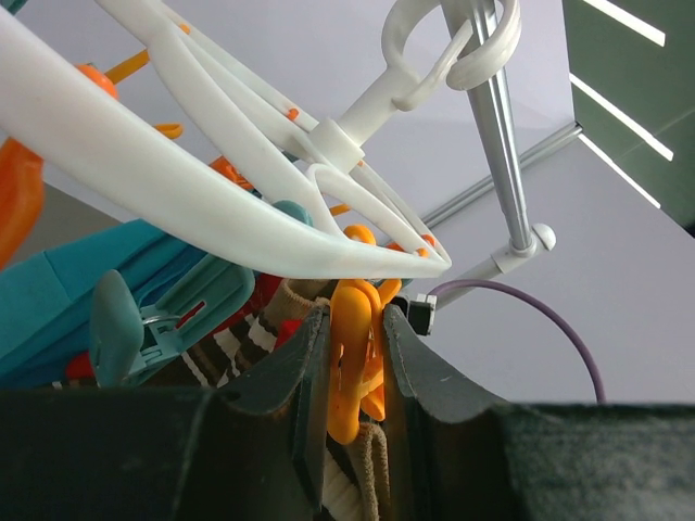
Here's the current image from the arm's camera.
> Is point 363,67 farther from the camera than the orange clothespin at 350,380, or is it the other way around?
Point 363,67.
> Distance of point 633,68 from camera < 400 cm?
Yes.
> distance from camera to point 512,239, in centimeters?
43.9 cm.
> is point 603,114 nearer to camera compared to point 454,379
No.
> What's the camera depth reading for point 422,144, in centimeters?
95.3 cm.
